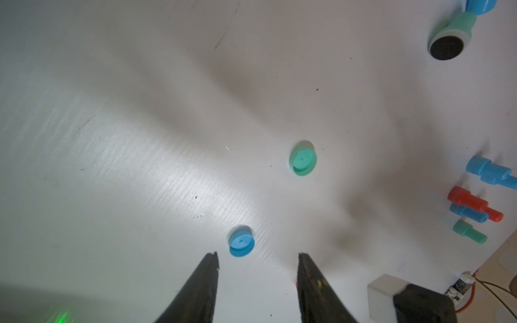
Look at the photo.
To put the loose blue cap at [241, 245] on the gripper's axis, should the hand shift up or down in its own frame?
It's down.

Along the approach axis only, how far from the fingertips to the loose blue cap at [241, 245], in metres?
About 0.069 metres.

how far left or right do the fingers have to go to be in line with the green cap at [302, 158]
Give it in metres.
For the green cap at [302, 158]: 0.043 metres right.

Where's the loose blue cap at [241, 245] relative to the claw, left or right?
Left, judging by the image.

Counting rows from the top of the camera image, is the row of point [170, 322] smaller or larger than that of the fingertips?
The row number is larger for point [170, 322].

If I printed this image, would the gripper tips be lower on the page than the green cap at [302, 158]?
Yes.

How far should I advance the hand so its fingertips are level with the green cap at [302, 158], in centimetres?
9.4 centimetres.

